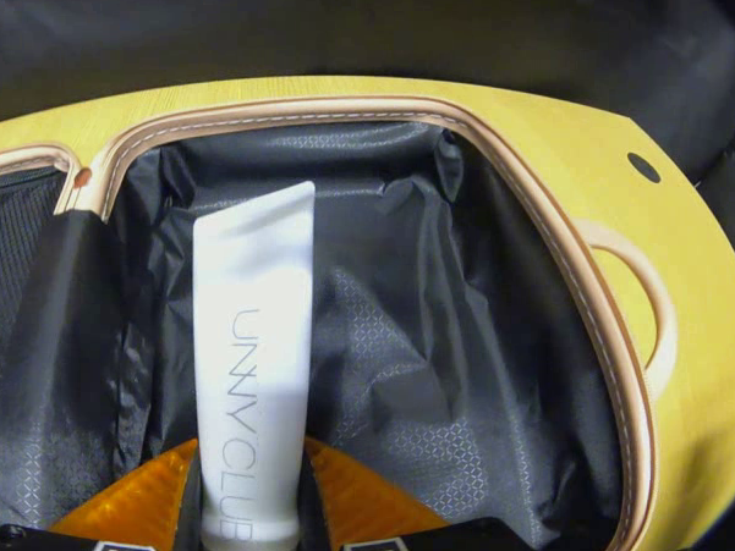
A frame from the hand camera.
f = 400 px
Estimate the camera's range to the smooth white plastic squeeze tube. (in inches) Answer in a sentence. The smooth white plastic squeeze tube sits 3.7 in from the camera.
